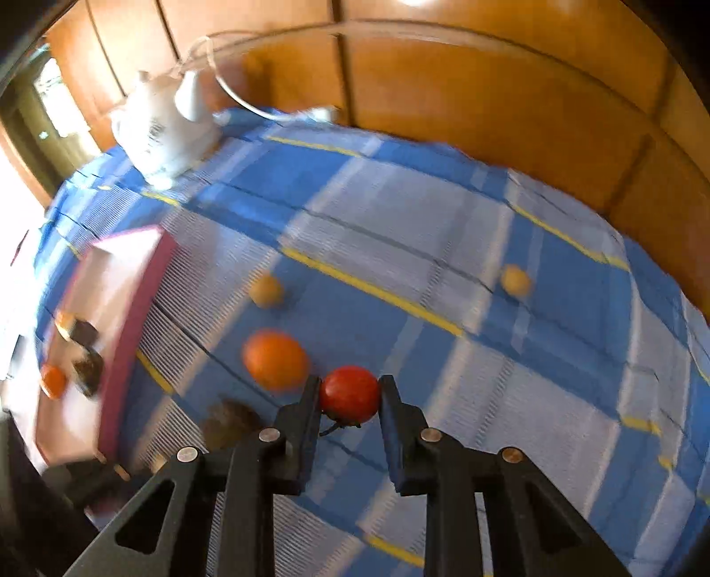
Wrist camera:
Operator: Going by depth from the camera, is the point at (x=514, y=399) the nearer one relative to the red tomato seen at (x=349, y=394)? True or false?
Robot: False
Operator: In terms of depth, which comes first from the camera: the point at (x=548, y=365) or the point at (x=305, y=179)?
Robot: The nearer one is the point at (x=548, y=365).
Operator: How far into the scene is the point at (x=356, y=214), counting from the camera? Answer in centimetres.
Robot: It's about 24.4 cm away.
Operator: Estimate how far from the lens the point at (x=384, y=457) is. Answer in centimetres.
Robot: Around 15.7 cm.
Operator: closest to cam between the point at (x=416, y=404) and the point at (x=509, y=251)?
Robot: The nearer one is the point at (x=416, y=404).
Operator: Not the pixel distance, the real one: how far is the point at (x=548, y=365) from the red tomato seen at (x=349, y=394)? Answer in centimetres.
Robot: roughly 16.4 cm
